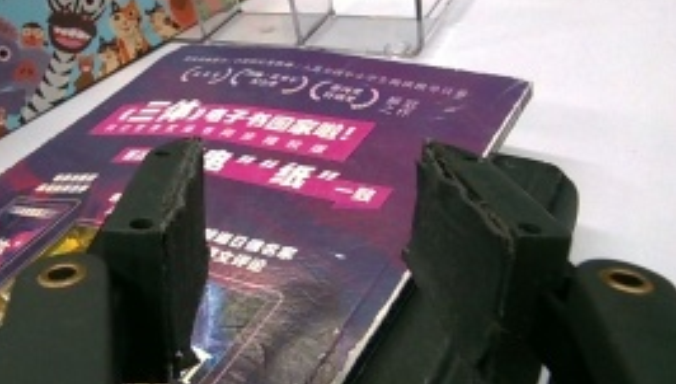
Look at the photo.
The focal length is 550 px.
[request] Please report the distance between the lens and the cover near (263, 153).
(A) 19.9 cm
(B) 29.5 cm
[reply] A
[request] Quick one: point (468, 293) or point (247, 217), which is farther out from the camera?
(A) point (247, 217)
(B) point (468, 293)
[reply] A
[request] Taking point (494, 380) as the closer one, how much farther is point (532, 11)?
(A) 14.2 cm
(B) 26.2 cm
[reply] B
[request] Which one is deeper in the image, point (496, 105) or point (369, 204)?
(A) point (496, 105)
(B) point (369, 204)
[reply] A
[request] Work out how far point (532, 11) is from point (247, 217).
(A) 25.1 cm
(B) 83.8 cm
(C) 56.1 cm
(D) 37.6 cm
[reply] A
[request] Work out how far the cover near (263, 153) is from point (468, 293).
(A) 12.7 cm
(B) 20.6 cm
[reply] A
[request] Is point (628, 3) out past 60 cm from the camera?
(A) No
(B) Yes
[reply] A
